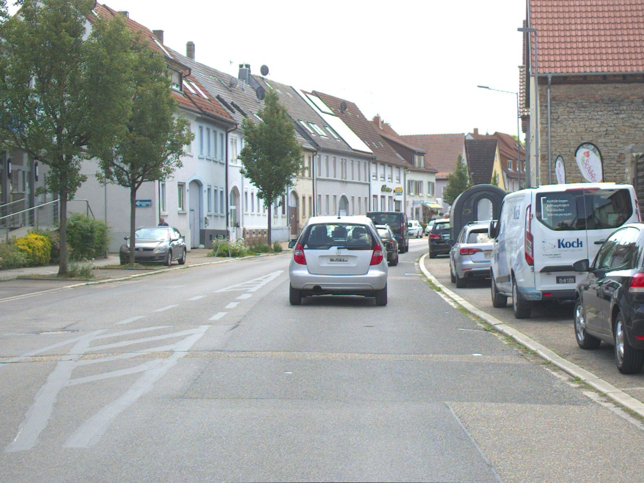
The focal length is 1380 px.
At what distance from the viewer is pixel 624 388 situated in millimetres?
12893

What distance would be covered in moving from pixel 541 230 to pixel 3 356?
809 cm

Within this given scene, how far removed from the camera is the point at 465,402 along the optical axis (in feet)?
38.7

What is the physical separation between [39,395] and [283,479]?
4.46 meters

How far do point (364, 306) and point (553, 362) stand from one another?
1022 centimetres

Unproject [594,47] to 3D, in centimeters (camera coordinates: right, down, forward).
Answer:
(1075, -761, 5433)

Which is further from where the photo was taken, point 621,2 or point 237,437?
point 621,2

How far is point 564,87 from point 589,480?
46.9 metres

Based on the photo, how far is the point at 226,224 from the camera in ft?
238

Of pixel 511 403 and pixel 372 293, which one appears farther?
pixel 372 293

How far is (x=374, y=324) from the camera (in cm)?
2068

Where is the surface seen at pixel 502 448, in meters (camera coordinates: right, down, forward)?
(1.24, 1.41, 9.46)

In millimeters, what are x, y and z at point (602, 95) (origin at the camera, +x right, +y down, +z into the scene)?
(10961, -5669, 53753)

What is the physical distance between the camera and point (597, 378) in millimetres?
13728

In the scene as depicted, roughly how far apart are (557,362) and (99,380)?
5.23 meters

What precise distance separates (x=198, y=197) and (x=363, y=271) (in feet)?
141

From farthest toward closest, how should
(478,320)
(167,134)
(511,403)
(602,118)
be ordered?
(602,118), (167,134), (478,320), (511,403)

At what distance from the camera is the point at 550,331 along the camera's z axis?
63.4 ft

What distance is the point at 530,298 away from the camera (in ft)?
67.4

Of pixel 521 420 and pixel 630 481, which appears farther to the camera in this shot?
pixel 521 420

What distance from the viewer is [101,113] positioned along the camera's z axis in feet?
132

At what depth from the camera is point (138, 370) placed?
14009 millimetres

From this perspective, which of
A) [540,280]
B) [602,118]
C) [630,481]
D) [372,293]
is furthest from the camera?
[602,118]
